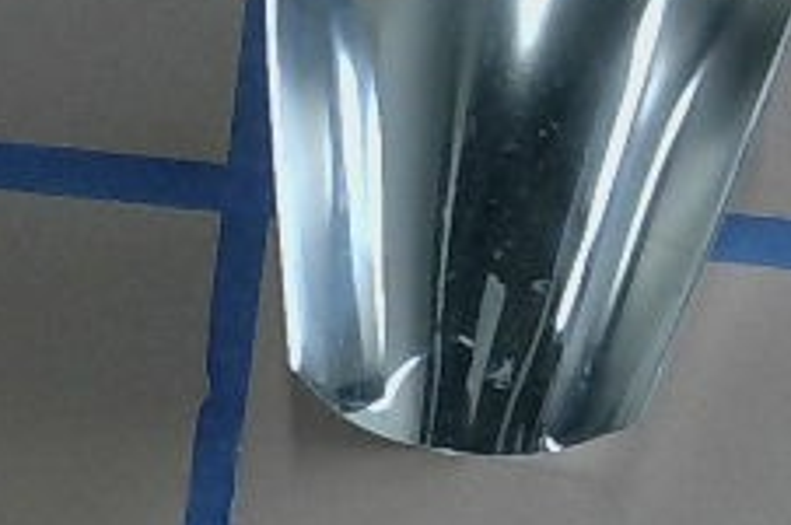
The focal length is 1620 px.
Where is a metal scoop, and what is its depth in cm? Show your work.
Pixel: (540, 50)
Edges: (264, 33), (785, 33)
Size in the image = 785 - 264 = 521 px
Physical size: about 9.5 cm
Distance from the camera = focal length * physical size / size in the image = 1620 * 9.5 / 521 = 29.5 cm
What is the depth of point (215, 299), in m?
0.341
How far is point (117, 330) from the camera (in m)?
0.344
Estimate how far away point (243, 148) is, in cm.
34.0
